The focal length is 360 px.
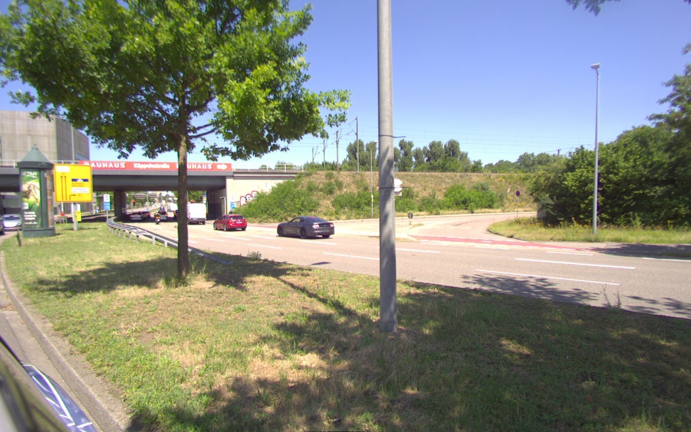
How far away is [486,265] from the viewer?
10.7m

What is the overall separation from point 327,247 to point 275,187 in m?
36.2

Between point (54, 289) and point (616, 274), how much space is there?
40.4ft

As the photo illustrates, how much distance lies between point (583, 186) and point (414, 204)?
25.1 meters

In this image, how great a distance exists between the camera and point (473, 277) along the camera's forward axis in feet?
27.8

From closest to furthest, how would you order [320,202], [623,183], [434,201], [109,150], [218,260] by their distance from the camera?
[109,150] → [218,260] → [623,183] → [320,202] → [434,201]

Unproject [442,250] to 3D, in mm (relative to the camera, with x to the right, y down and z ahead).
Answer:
(4316, 1462, 15089)

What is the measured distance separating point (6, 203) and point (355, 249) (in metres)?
83.2

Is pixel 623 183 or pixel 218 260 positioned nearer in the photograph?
pixel 218 260

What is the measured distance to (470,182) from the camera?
58995mm

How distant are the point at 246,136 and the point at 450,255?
9.13 m

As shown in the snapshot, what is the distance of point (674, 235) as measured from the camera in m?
17.1

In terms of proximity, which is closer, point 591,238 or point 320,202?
point 591,238

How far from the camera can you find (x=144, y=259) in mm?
11476

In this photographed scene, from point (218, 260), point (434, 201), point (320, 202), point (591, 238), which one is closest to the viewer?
point (218, 260)

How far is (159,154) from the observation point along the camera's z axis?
8.10 metres

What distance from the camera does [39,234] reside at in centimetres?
2114

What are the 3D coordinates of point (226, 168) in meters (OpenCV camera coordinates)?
(-15.75, -6.22, 49.72)

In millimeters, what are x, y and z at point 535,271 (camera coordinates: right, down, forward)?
(5086, 1442, 9364)

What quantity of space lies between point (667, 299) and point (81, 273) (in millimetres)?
12069

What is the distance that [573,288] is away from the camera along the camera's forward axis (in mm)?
7054

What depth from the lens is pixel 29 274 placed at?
8.28 metres

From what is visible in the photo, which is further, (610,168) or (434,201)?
(434,201)
